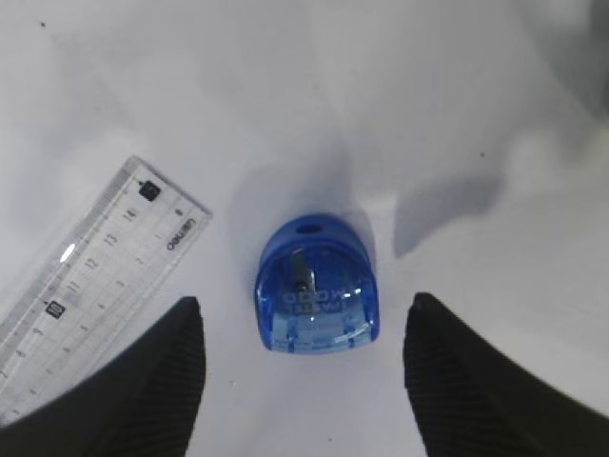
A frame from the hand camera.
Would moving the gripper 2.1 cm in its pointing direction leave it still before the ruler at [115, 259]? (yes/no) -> yes
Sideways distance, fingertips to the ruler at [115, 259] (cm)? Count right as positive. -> -5.9
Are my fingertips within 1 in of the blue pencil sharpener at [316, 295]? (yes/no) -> yes
